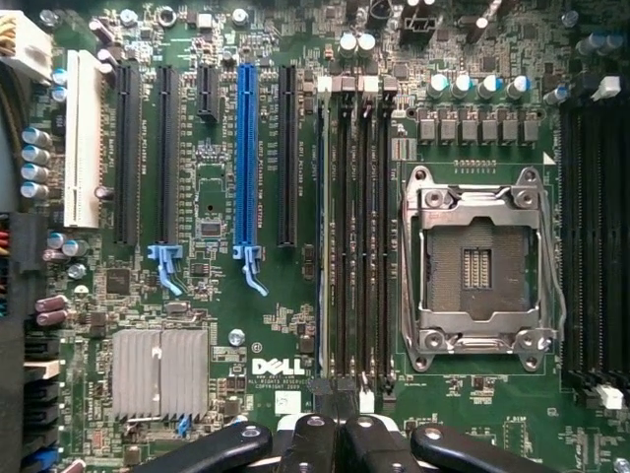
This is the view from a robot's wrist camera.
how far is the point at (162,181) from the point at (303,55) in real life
Approximately 3.8 in.
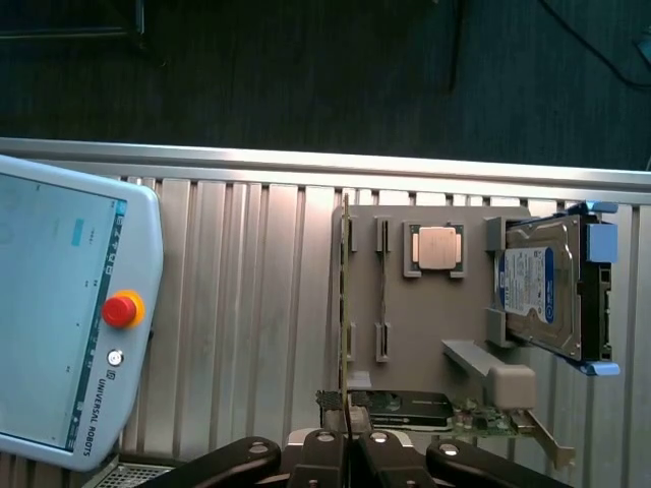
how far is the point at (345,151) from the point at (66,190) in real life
Approximately 38.5 in.
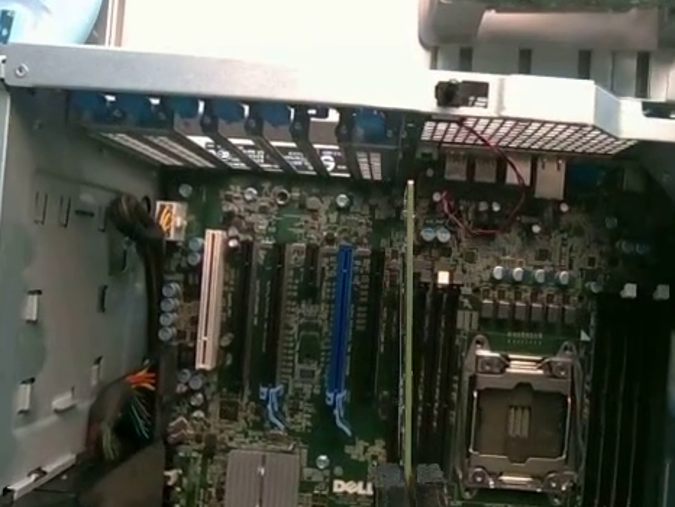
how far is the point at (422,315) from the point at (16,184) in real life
Approximately 8.9 in.
